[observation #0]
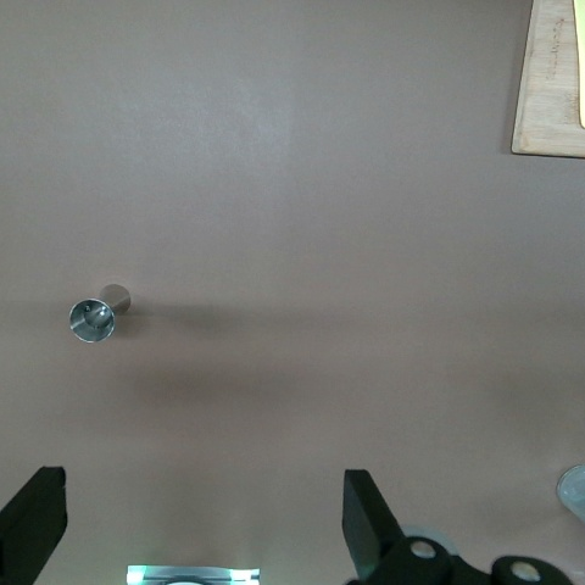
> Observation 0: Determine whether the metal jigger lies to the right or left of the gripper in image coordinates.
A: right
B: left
B
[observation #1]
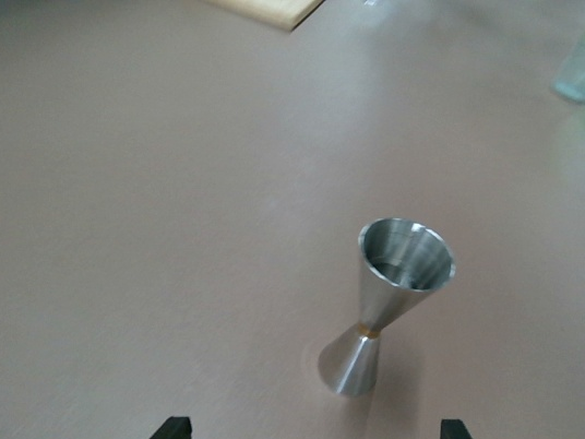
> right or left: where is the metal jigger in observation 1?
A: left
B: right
B
